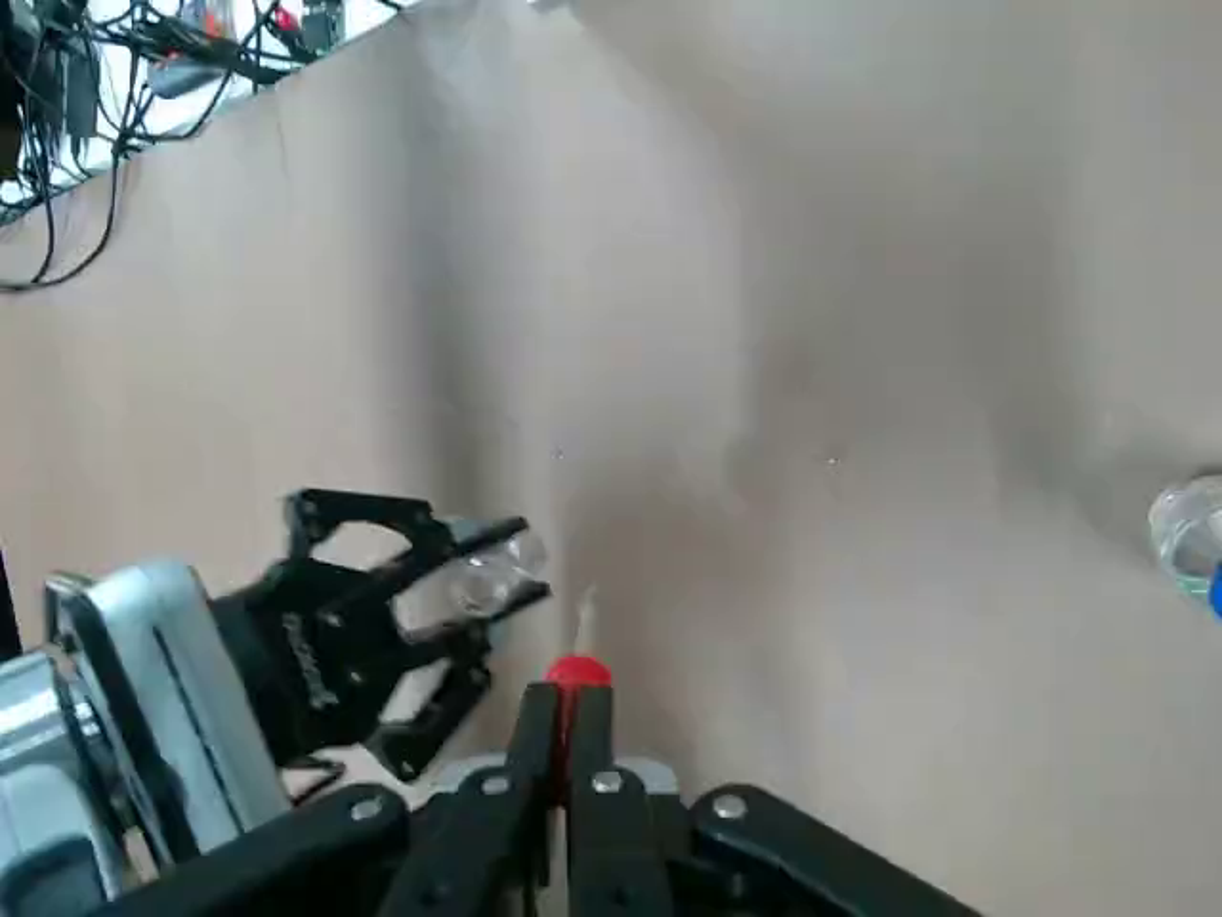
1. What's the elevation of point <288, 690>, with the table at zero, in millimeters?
270 millimeters.
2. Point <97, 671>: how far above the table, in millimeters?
337 millimeters.
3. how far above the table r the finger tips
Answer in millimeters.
307 millimeters.
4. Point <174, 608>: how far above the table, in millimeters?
319 millimeters.
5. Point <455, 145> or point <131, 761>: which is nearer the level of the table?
Point <455, 145>.
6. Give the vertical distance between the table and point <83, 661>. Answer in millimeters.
338 millimeters.
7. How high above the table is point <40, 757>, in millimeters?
347 millimeters.
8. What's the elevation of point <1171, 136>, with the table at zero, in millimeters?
0 millimeters.
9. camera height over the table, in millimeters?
424 millimeters.
